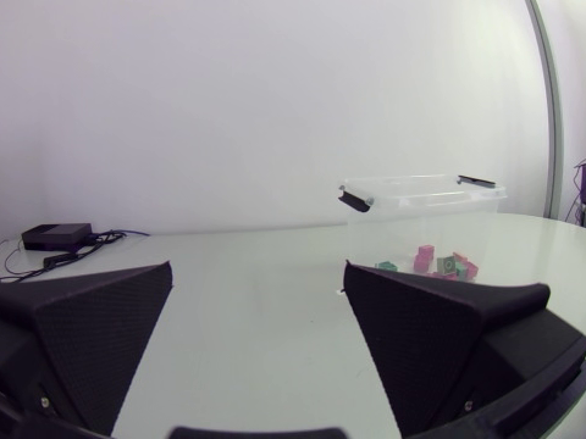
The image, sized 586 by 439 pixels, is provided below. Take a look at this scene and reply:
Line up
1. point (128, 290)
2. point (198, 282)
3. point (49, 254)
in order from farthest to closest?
point (49, 254), point (198, 282), point (128, 290)

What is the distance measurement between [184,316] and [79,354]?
0.38 meters

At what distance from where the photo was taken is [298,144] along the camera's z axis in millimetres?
761

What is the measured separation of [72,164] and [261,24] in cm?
73.7

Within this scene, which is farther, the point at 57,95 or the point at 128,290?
the point at 57,95

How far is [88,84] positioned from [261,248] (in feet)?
2.41

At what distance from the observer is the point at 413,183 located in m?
0.53

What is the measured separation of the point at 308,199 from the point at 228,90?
0.39 metres

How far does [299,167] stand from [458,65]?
71.4cm

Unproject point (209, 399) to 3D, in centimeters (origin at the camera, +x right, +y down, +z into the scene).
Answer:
(-8.1, 19.5, 24.1)

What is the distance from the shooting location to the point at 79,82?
1.958ft

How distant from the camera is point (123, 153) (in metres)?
0.69

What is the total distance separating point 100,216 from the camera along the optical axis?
28.77 inches

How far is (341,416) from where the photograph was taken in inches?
8.78

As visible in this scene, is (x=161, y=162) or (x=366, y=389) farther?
(x=161, y=162)

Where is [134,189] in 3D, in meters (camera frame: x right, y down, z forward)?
(-0.470, -0.085, 0.727)

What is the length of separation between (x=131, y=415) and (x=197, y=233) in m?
0.63

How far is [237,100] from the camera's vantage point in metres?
0.70

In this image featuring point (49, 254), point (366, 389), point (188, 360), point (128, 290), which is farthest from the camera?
point (49, 254)

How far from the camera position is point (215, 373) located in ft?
0.92

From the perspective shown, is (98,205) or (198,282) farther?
(98,205)

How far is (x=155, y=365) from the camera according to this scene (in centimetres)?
27.9

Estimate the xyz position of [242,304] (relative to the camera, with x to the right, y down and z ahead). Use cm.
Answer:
(-8.0, 14.0, 43.4)
